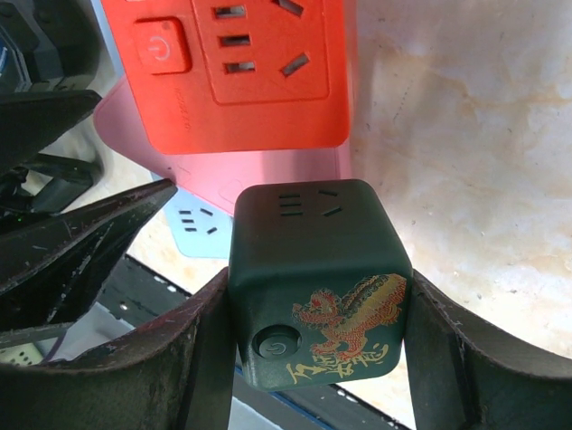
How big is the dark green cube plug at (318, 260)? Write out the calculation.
True size ≈ 7.2 cm
Edges: (314, 182), (326, 383)
Size in the image = sqrt((326 - 314)^2 + (383 - 182)^2) = 201 px
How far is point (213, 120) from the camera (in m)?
0.106
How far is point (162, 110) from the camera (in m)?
0.106
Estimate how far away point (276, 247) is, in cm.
11.8
